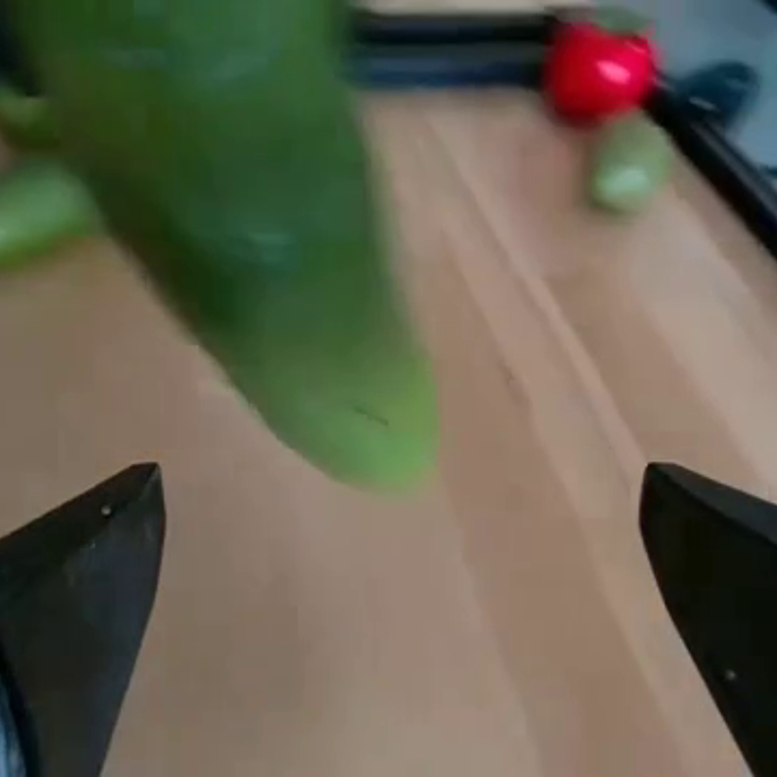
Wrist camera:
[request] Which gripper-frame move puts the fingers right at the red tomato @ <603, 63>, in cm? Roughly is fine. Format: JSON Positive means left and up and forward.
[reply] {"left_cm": -16, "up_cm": 9, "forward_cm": 39}
